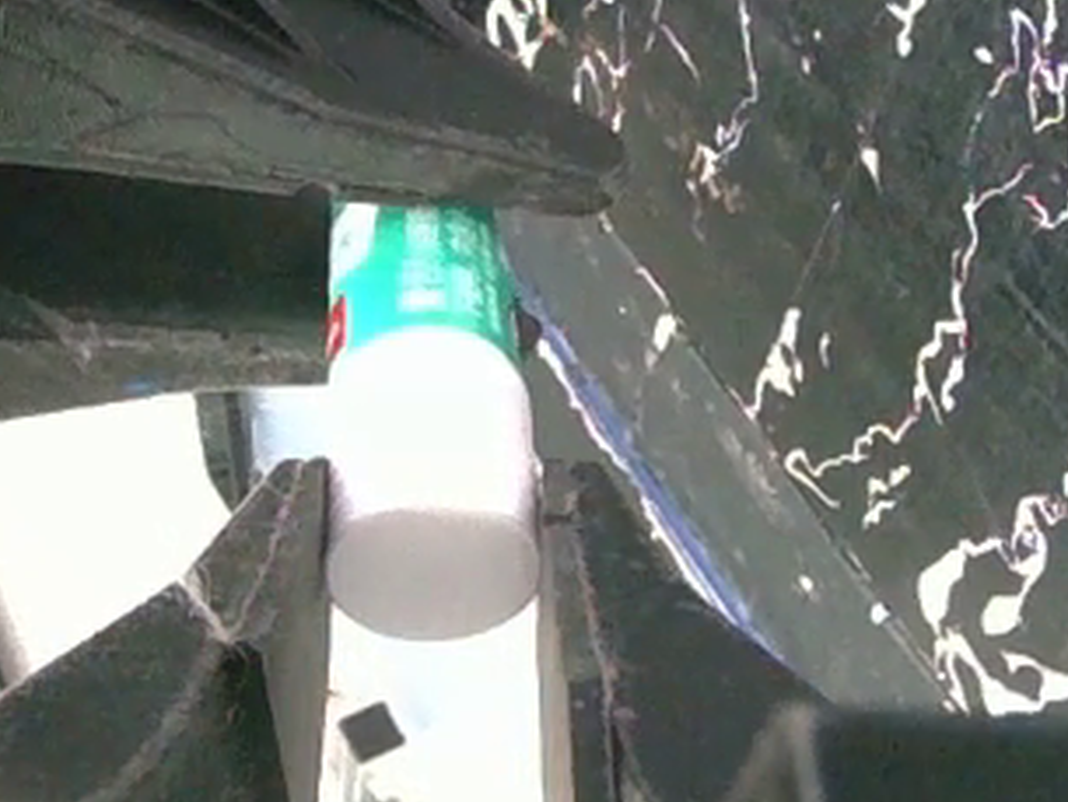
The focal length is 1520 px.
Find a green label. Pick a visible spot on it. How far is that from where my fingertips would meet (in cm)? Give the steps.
Where the fingertips would meet: pixel (436, 486), depth ≈ 14.9 cm
Green label: pixel (418, 257), depth ≈ 15.5 cm
Forward = object depth - fingertip depth = 15.5 - 14.9 = 0.6 cm
Right of the fingertips ≈ -0.2 cm
Down from the fingertips ≈ -2.3 cm
Total distance = √(forward² + right² + down²) = √(0.6² + (-0.2)² + (-2.3)²) = 2.4 cm
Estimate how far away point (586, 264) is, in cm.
44.8
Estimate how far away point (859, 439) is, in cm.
34.7
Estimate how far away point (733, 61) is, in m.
0.343
